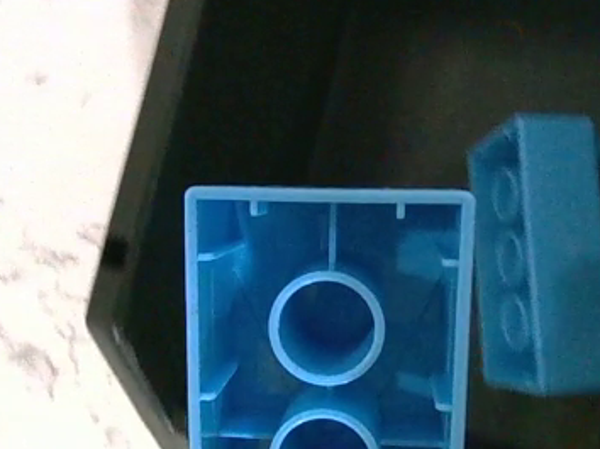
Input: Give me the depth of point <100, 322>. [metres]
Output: roughly 0.145 m
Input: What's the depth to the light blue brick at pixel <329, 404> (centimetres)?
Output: roughly 7.4 cm
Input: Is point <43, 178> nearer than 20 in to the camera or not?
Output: yep
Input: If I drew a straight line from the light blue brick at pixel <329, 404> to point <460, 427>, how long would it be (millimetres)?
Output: roughly 14 mm
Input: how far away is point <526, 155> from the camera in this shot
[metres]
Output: roughly 0.154 m
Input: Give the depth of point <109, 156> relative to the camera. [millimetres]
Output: roughly 248 mm
